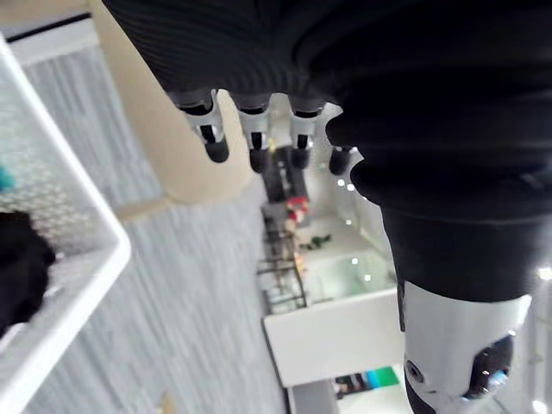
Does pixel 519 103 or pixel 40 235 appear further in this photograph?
pixel 40 235

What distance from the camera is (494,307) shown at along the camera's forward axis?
107 millimetres

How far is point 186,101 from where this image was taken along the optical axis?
0.116 meters

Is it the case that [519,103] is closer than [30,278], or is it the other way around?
[519,103]

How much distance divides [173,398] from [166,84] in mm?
1609

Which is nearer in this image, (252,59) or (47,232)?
(252,59)

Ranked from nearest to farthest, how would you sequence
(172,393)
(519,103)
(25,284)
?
(519,103) < (25,284) < (172,393)

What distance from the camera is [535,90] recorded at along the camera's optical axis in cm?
4.0

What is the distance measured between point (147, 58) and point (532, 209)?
0.112 m

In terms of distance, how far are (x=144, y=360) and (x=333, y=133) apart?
4.683 ft

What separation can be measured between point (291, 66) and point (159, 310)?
1.545 m

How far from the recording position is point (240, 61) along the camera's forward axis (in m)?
0.073

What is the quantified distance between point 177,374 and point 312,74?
1.672 metres

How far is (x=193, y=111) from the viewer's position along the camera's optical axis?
0.129 metres

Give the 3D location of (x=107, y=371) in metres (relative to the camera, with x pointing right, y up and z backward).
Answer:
(-0.649, -0.571, -0.959)

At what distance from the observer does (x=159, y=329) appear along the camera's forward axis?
1327mm

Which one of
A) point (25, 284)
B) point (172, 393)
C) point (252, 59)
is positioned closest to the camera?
point (252, 59)

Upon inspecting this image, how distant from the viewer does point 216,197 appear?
51.6 cm

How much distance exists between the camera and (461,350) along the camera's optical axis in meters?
0.128

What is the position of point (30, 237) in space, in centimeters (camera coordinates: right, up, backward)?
(-31.7, -2.7, -32.4)

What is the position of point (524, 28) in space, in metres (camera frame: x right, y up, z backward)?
(0.039, 0.030, -0.041)

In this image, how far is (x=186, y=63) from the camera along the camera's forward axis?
0.080 metres

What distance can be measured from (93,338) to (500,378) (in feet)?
3.908
